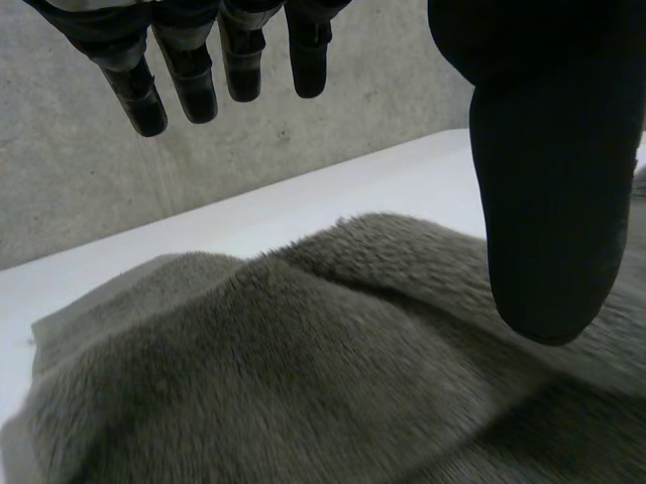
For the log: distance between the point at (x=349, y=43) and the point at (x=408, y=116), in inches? About 7.9 in, straight-line.
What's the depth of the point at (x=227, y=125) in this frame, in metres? Approximately 0.602 m.
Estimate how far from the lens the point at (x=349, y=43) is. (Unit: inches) 27.4 in, roughly.
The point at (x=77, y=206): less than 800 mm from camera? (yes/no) Yes
